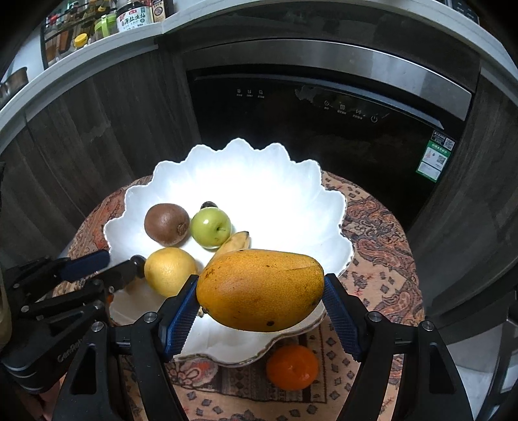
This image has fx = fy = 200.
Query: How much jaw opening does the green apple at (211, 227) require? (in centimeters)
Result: Around 5 cm, I'd say.
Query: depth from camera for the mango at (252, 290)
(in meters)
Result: Close to 0.10 m.
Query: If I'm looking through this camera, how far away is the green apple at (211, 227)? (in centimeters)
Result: Its depth is about 22 cm.
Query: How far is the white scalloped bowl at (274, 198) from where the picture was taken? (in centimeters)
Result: 27 cm.
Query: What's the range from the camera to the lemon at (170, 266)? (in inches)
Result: Roughly 7 in.
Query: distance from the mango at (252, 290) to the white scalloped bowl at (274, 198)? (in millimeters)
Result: Somewhere around 187 mm.
